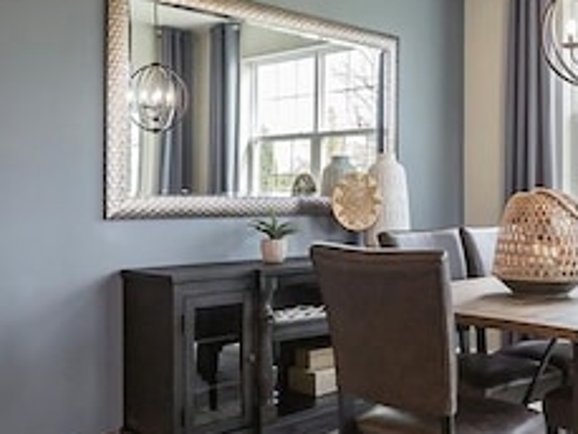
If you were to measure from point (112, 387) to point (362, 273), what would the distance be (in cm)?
168

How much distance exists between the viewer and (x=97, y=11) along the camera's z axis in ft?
10.8

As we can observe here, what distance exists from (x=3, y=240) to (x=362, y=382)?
62.4 inches

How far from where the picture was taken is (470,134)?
5.25m

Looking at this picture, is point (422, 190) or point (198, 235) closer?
point (198, 235)

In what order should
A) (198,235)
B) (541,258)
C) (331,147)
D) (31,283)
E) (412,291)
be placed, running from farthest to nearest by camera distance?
1. (331,147)
2. (198,235)
3. (31,283)
4. (541,258)
5. (412,291)

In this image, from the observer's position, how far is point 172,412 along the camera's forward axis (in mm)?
3149

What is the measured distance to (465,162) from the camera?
17.3ft

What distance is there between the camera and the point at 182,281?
10.4 feet

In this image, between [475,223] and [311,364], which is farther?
[475,223]

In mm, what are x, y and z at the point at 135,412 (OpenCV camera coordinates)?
(-657, 837, 3353)

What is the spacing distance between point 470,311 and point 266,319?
128 centimetres

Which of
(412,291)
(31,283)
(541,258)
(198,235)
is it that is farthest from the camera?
(198,235)

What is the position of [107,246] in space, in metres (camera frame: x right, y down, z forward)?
(-0.78, 0.12, 3.37)

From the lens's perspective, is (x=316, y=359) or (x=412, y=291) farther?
(x=316, y=359)

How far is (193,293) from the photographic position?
3.19 metres

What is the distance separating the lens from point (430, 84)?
503 cm

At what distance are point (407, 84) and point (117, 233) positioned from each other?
229 centimetres

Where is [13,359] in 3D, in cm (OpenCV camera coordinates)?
(-107, 56, 306)

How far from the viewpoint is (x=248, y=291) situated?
3389 millimetres

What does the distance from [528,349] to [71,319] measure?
1939 millimetres

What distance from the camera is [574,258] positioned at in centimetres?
255

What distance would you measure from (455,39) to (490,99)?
0.49 m
